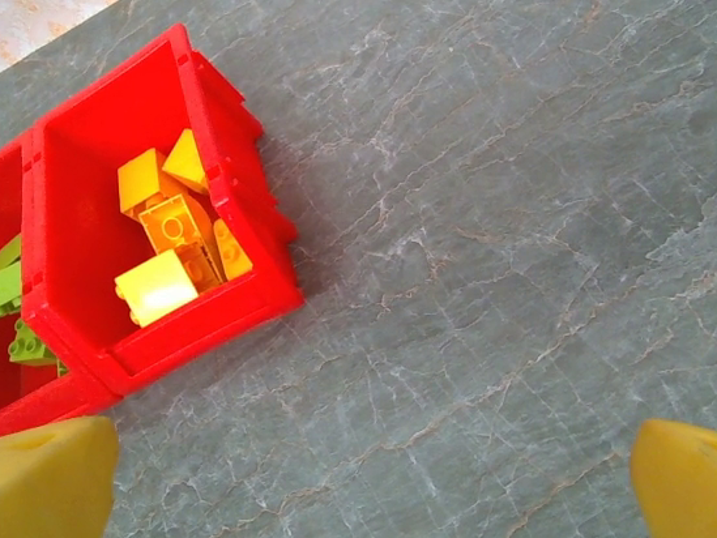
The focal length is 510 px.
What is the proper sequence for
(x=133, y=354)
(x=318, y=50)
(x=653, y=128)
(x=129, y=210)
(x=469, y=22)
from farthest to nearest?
(x=318, y=50), (x=129, y=210), (x=469, y=22), (x=133, y=354), (x=653, y=128)

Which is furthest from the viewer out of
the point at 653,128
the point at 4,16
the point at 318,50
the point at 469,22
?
the point at 4,16

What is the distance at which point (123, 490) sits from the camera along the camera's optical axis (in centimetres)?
30.2

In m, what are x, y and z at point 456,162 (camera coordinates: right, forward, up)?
(0.055, 0.282, 0.060)

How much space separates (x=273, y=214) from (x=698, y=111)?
0.717ft

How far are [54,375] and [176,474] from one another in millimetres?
130

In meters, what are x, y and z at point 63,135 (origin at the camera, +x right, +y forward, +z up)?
(-0.190, 0.329, 0.086)

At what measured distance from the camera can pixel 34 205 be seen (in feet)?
0.97

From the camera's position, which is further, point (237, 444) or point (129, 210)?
point (129, 210)

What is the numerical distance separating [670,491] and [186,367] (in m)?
0.28

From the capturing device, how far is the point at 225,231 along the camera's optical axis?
30.6cm

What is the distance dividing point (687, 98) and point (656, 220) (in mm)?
67

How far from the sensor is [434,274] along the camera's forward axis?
10.46 inches

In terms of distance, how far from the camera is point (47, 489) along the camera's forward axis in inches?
3.04

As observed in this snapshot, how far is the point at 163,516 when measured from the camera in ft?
0.94

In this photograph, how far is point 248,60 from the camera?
15.19 inches

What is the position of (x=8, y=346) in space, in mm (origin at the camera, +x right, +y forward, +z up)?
(-247, 367, -55)

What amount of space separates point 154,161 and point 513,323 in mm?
248

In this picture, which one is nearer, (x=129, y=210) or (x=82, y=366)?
(x=82, y=366)

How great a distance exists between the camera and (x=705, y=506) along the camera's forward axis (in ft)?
0.24

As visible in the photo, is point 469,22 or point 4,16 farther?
point 4,16

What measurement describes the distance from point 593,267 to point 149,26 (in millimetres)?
437

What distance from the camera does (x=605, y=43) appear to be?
268 millimetres
